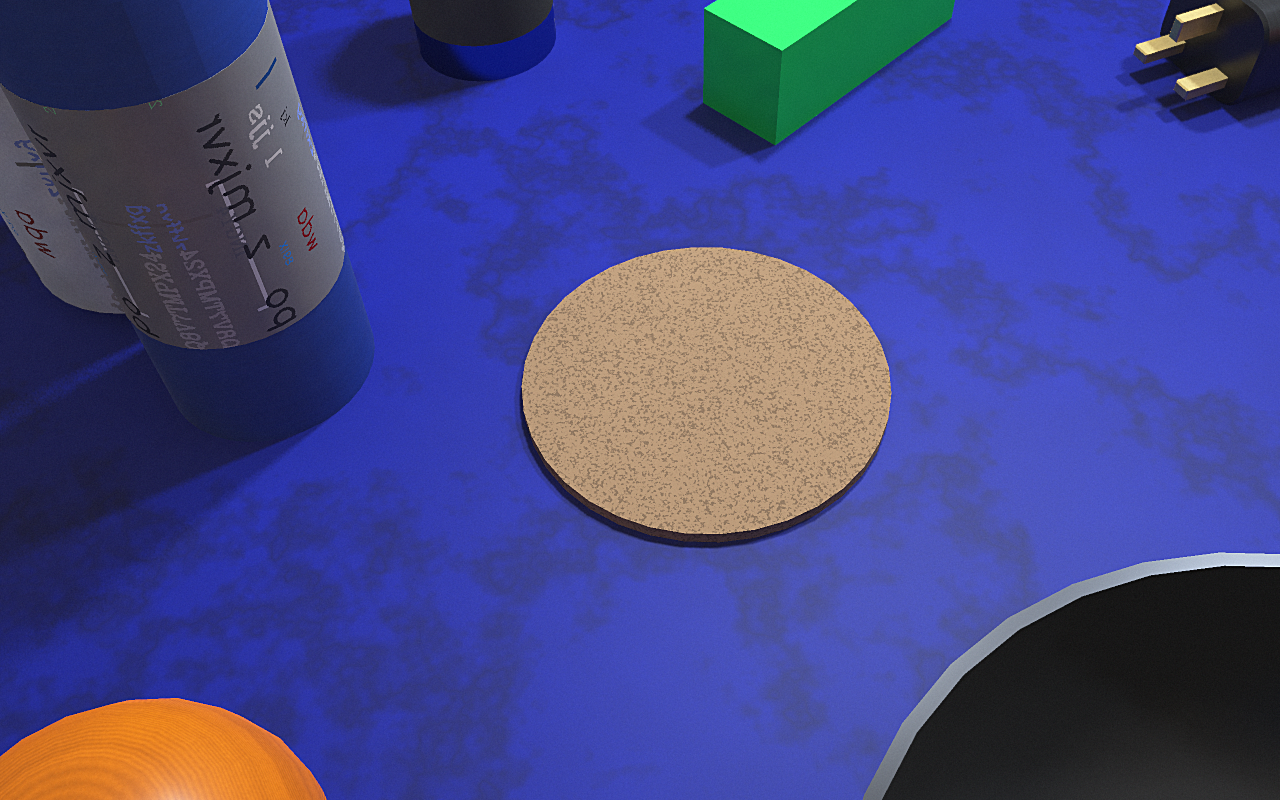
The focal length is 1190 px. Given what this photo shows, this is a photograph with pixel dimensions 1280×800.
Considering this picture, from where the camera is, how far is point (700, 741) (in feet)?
0.91

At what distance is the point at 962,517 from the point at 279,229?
0.614ft

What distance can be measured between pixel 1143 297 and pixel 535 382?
0.602ft

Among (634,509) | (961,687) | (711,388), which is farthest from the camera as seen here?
(711,388)

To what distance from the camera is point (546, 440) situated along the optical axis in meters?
0.33

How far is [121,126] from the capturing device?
0.25 meters

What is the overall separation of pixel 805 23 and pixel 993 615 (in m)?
0.20

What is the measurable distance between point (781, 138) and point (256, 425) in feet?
0.65

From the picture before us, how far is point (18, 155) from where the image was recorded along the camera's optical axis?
0.31m

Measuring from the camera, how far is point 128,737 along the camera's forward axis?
0.21 meters

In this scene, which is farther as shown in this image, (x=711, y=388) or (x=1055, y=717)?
(x=711, y=388)

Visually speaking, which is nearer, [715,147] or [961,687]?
[961,687]

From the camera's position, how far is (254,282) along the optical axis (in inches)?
11.45

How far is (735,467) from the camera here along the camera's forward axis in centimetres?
31.9

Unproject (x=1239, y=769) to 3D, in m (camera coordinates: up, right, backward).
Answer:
(-0.079, 0.127, -0.253)

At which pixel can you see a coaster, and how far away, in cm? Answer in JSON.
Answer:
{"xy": [706, 394], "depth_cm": 33.5}

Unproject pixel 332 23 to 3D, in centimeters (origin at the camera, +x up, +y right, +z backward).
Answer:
(14.5, -11.8, -45.8)

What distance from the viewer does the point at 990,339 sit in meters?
0.35
